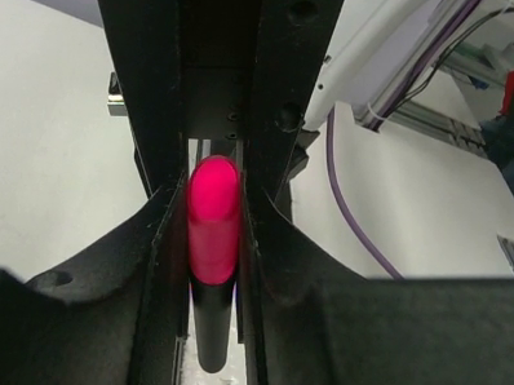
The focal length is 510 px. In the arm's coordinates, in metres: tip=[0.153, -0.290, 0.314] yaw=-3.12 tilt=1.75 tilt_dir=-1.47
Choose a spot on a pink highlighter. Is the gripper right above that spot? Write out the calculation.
Pink highlighter: pixel (215, 200)
Spot straight below the gripper: (207, 204)
Error right in the image ≈ 0.001 m
Error up in the image ≈ -0.001 m
Image right, in the arm's axes = (cos(yaw), sin(yaw)) = (cos(-3.12), sin(-3.12)) = (-1.000, -0.022)
Image up, in the arm's axes = (-sin(yaw), cos(yaw)) = (0.022, -1.000)
Move = error right × image right + error up × image up = 0.001 × (-1.000, -0.022) + (-0.001) × (0.022, -1.000) = (-0.001, 0.001) m
New position = tip + move = (0.153, -0.290) + (-0.001, 0.001) = (0.152, -0.289) m
Length of the move = √((-0.001)² + 0.001²) = 0.001 m
Lined up (within 0.02 m)? 0.001 < 0.02, so yes
